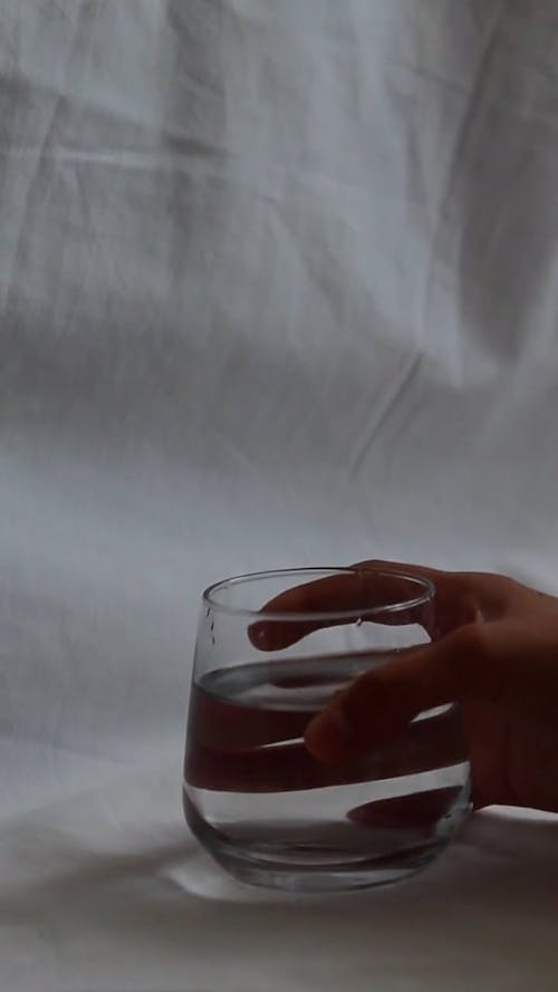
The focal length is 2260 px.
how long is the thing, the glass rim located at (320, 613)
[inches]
2.8 inches

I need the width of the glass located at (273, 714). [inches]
3.3 inches

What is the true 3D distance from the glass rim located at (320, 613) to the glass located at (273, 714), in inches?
1.5 inches

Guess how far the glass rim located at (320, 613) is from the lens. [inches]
26.9 inches

